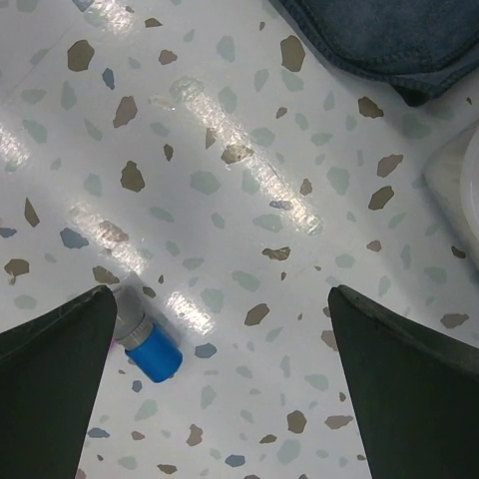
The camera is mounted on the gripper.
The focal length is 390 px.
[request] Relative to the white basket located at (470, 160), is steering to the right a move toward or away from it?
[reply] Toward
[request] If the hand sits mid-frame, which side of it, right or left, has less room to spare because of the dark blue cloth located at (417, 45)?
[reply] Right
